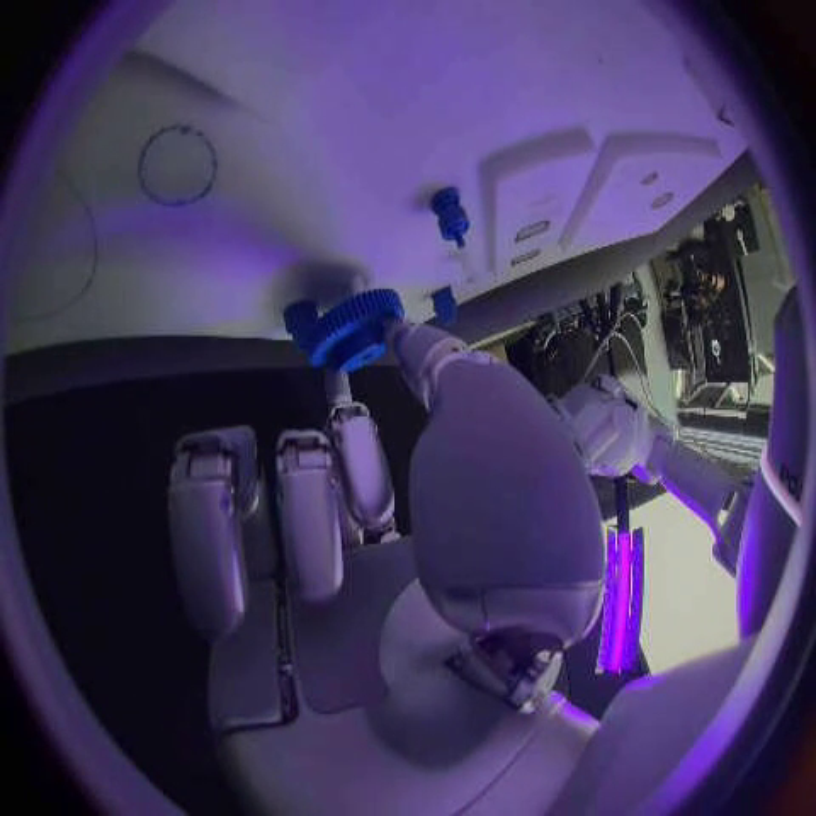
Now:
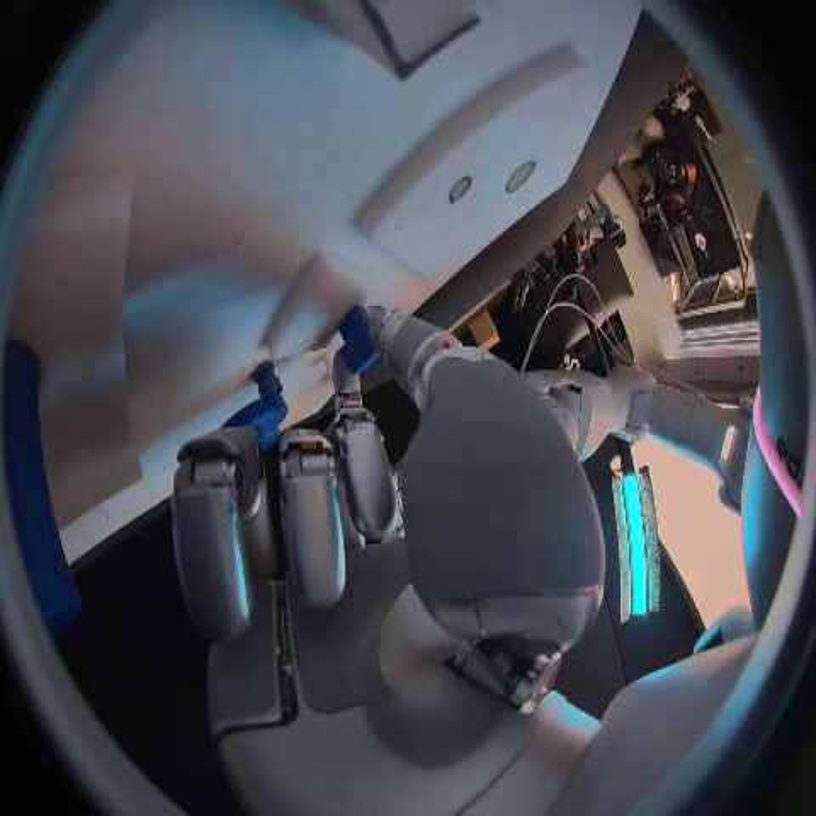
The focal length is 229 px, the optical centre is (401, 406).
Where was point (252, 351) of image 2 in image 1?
[479, 160]
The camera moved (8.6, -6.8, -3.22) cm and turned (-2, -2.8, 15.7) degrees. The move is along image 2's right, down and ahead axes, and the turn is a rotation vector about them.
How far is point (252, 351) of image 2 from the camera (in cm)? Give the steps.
In image 1: (479, 160)
Lens distortion: too large to triangulate
Depth by eye ≈ 9.8 cm
